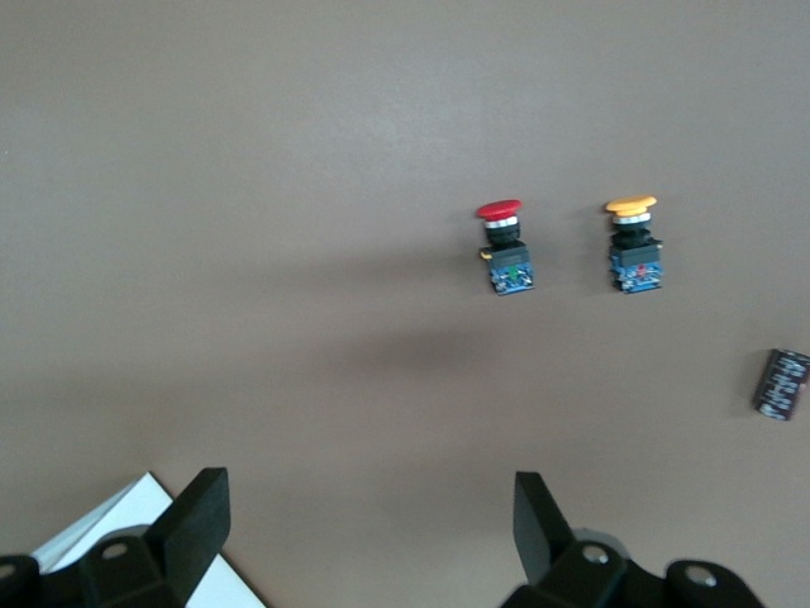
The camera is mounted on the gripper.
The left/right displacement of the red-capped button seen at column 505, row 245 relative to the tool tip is 98 mm right.
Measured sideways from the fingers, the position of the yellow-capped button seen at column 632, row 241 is 205 mm right.
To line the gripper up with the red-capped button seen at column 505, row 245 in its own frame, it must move 82 mm up.
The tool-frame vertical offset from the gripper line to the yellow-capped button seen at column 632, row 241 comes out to 85 mm up.
